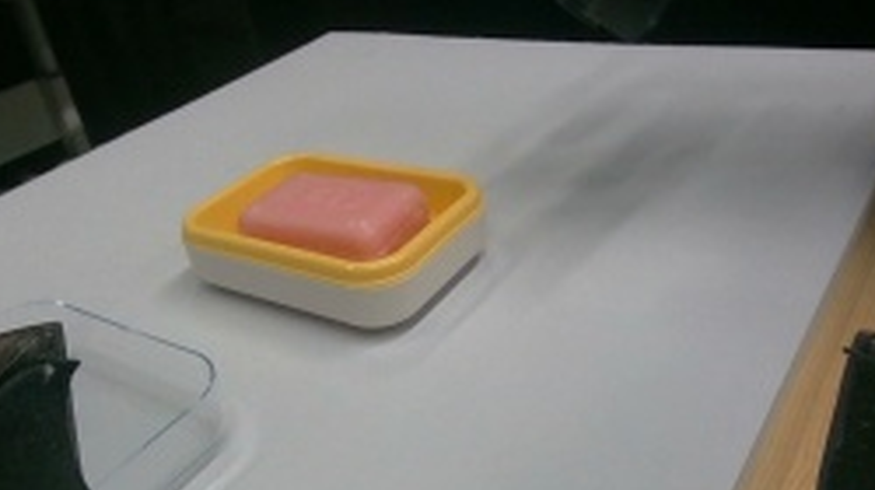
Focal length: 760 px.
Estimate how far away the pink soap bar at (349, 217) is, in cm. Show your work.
Physical size ≈ 8.2 cm
Edge pixels: (247, 209), (422, 224)
Size in the image = sqrt((422 - 247)^2 + (224 - 209)^2) = 176 px
Depth = focal length * physical size / size in the image = 760 * 8.2 / 176 = 35.4 cm
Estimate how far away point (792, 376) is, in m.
0.28
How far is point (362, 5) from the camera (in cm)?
146.0
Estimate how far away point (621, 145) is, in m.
0.45
